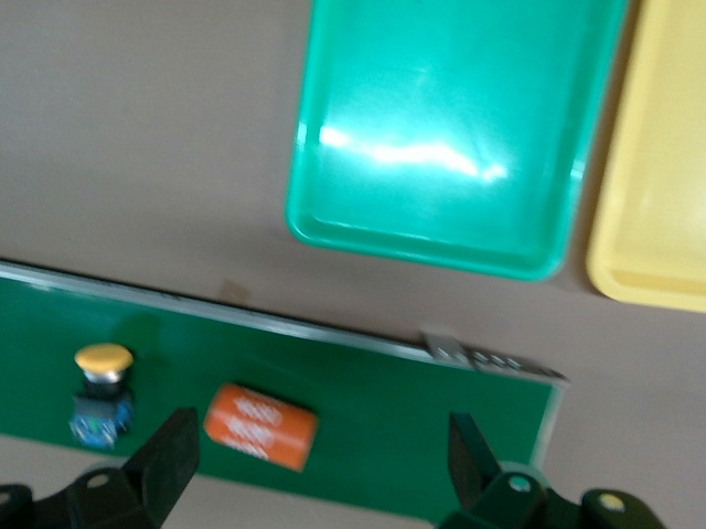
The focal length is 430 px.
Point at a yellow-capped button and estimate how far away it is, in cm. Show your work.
Position in the image: (102, 358)
Edge pixels: (104, 344), (104, 374)
Apparent span = 374 − 344 = 30 px
Actual span ≈ 2.5 cm
Distance = focal length × actual span / apparent span = 430 × 2.5 / 30 = 35.8 cm
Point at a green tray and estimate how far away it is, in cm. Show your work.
Position in the image: (449, 112)
Edge pixels: (301, 104), (591, 142)
Apparent span = √((591 − 301)² + (142 − 104)²) = 292 px
Actual span ≈ 25.3 cm
Distance = focal length × actual span / apparent span = 430 × 25.3 / 292 = 37.3 cm
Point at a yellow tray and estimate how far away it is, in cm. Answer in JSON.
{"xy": [648, 243], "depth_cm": 39.9}
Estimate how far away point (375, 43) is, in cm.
37.8
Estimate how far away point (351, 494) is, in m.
0.376
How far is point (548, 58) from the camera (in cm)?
37.4
